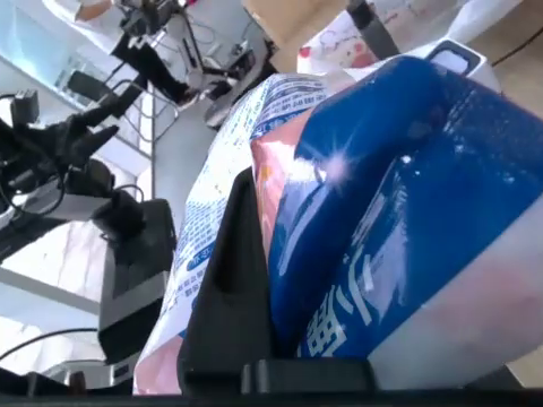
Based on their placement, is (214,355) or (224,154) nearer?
(214,355)

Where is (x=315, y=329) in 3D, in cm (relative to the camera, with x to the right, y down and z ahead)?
(0.9, 2.5, 7.5)

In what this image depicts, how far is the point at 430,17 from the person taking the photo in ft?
2.121

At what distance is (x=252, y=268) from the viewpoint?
0.084 metres

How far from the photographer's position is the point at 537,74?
0.480 metres

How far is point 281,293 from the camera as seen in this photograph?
7.5 cm

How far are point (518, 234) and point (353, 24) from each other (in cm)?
69.0

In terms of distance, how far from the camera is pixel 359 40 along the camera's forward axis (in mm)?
678

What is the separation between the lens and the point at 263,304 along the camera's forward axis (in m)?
0.076

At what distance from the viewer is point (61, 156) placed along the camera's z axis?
56.3 centimetres

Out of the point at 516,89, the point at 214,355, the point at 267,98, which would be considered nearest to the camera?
the point at 214,355

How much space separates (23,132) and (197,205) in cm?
53.3

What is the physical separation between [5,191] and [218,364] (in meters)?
0.627

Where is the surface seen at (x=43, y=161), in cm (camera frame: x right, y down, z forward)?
(-35.6, -6.6, 55.2)

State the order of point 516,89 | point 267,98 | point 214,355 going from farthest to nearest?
point 516,89, point 267,98, point 214,355

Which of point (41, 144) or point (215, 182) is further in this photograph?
point (41, 144)

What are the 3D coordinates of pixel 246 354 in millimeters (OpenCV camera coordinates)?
(-5, 28, 67)

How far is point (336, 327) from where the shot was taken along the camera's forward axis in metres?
0.069

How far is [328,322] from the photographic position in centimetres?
7.2

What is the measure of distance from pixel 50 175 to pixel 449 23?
0.694 meters

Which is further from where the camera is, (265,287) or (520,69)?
(520,69)

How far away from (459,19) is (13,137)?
2.175 ft

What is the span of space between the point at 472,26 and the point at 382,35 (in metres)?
0.135
